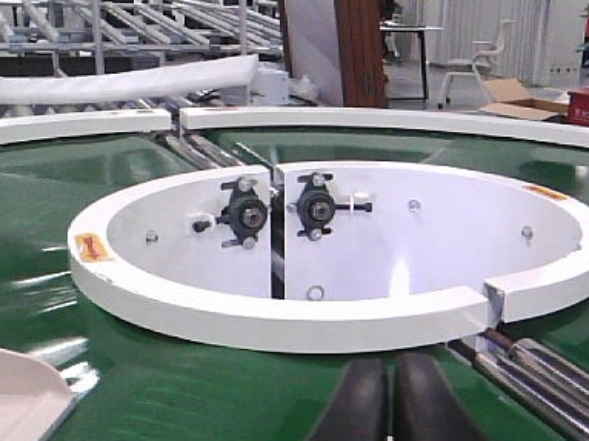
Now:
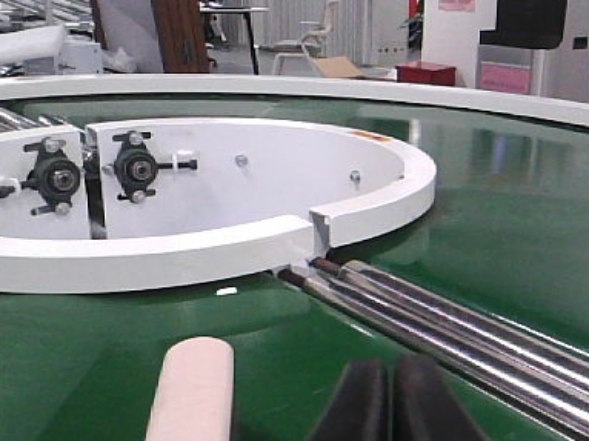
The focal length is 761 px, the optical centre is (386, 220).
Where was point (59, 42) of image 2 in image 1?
[252, 71]
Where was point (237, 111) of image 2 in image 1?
[411, 149]
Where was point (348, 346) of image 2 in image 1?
[518, 440]
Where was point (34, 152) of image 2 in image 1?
[229, 190]
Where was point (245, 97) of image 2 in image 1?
[419, 133]
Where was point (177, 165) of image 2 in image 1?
[353, 206]
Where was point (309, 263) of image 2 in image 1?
[480, 334]
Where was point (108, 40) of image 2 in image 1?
[294, 68]
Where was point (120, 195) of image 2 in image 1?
[300, 231]
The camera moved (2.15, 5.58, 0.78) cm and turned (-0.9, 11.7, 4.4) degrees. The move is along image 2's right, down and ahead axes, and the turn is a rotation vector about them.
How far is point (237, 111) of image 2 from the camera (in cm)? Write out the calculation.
In image 1: (411, 149)
Lens distortion: small
With the camera's turn undone = (411, 149) rotated by (0.9, -11.7, -4.4) degrees = (248, 140)
Disparity in y = 140 - 111 = 29 px
Pixels from centre = 140 - 220 = -80 px
Depth = (focal length × move down - pixels from centre × move ahead) / disparity = (761 × 5.58 - (-80) × 0.78) / 29 = (4246.38 - (-62.4)) / 29 = 4308.78 / 29 = 148.6 cm
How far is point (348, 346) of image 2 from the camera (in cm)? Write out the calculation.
In image 1: (518, 440)
Lens distortion: small
With the camera's turn undone = (518, 440) rotated by (0.9, -11.7, -4.4) degrees = (377, 419)
Disparity in y = 419 - 346 = 73 px
Pixels from centre = 419 - 220 = 199 px
Depth = (focal length × move down - pixels from centre × move ahead) / disparity = (761 × 5.58 - 199 × 0.78) / 73 = (4246.38 - 155.22) / 73 = 4091.16 / 73 = 56.0 cm
